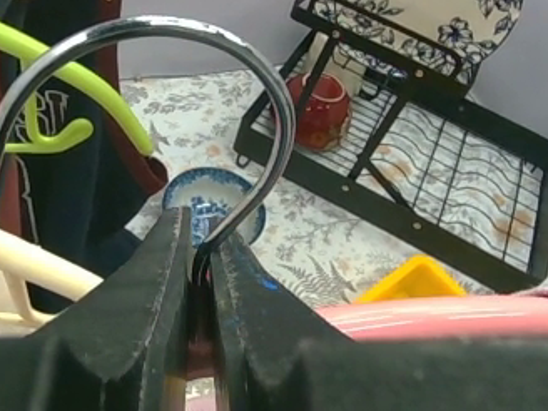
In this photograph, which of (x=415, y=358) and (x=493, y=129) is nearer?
(x=415, y=358)

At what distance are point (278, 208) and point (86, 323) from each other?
0.757 m

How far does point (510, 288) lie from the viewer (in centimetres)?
81.6

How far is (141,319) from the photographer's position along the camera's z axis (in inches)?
3.39

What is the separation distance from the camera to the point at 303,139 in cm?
87.2

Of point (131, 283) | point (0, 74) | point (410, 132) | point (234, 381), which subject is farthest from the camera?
point (410, 132)

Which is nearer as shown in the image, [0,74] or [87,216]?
[0,74]

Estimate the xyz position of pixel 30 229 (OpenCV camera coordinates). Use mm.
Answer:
(-199, 20, 522)

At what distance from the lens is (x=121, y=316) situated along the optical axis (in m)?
0.086

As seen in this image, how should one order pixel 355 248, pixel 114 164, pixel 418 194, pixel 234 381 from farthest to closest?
pixel 418 194, pixel 355 248, pixel 114 164, pixel 234 381

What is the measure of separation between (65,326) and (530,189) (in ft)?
3.198

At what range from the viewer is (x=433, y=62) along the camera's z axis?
69.0cm

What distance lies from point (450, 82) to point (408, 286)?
0.801 feet

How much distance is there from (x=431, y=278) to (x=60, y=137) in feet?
1.843

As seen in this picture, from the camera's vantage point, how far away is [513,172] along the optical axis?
991 mm

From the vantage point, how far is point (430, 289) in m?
0.782

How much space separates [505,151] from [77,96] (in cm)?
74.1

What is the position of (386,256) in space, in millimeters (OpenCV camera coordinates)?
(139, 62, 842)

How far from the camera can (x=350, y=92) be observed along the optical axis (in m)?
0.953

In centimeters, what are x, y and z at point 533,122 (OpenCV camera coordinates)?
(39.9, -12.9, 104.6)

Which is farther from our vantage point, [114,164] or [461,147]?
[461,147]

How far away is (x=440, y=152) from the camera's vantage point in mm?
973
